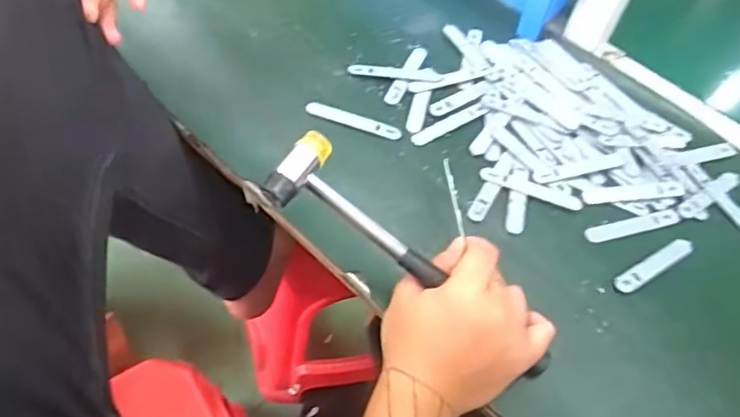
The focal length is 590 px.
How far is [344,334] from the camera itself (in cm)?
121.0

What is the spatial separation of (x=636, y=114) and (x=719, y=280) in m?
0.19

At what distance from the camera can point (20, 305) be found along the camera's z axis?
17.23 inches

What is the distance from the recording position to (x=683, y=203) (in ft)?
1.81

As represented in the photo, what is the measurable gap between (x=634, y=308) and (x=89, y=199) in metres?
0.45

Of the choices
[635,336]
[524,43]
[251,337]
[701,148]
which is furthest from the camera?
[251,337]

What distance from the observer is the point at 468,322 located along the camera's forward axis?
0.39m

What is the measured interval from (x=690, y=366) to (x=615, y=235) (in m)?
0.12

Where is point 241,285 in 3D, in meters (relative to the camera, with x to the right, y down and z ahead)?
(-0.158, 0.094, 0.720)

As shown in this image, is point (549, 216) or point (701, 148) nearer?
point (549, 216)

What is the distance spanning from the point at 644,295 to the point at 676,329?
3.6 centimetres

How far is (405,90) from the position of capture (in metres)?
0.61

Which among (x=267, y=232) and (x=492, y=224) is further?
(x=267, y=232)

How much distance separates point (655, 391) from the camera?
0.45 meters

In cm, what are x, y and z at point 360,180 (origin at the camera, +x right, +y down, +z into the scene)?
(-0.9, -2.6, 53.8)

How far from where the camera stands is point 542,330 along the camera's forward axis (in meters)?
0.43

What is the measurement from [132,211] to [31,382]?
0.554 feet

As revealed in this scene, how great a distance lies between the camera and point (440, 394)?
403mm

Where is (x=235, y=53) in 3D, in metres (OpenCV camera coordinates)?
(-0.143, -0.165, 0.624)

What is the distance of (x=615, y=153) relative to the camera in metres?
0.58

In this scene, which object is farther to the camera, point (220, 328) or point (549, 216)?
point (220, 328)

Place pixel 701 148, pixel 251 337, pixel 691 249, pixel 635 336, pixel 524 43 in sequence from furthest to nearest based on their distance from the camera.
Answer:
pixel 251 337 → pixel 524 43 → pixel 701 148 → pixel 691 249 → pixel 635 336

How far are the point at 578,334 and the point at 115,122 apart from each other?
1.314 ft
